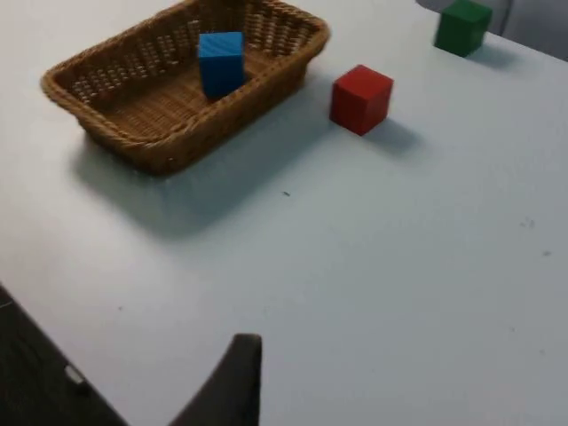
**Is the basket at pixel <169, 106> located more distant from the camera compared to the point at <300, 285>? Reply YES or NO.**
YES

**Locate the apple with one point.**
This photo doesn't show any apple.

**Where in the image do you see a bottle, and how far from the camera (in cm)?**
No bottle in view, so I can't say.

